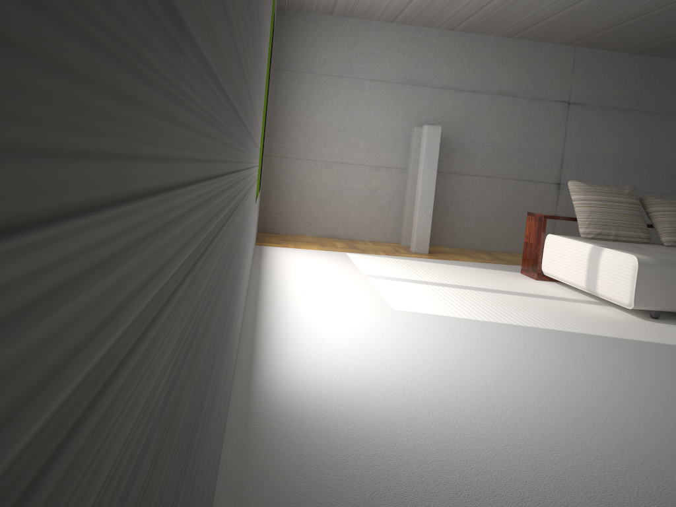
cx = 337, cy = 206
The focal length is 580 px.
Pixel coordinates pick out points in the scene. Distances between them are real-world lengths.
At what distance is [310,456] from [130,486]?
175cm

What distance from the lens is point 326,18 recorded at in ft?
26.9

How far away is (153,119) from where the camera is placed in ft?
1.20

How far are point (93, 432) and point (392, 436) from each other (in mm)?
2104

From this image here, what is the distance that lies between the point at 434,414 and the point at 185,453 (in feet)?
6.26

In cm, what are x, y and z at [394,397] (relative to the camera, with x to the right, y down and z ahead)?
(25, 85, 261)

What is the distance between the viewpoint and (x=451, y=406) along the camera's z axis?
2567 millimetres

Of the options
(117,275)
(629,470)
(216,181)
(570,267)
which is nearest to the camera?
(117,275)

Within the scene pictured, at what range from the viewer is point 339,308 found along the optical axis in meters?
4.19

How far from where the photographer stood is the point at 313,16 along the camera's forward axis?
26.9 feet

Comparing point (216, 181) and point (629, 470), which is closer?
point (216, 181)

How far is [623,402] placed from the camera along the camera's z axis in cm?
283

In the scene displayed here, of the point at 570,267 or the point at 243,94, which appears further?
the point at 570,267

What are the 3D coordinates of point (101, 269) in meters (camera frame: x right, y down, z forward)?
(-0.11, 0.03, 0.28)

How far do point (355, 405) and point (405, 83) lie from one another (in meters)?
6.54

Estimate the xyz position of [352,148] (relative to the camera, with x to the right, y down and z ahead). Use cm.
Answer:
(21, -83, 839)

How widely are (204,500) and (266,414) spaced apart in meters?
1.06

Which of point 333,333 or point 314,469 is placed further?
point 333,333

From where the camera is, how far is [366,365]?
3.01 metres

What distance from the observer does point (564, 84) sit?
8.70 metres

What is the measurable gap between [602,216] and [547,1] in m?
2.58

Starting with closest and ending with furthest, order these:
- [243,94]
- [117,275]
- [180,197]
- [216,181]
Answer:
[117,275] < [180,197] < [216,181] < [243,94]

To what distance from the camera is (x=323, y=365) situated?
295 cm
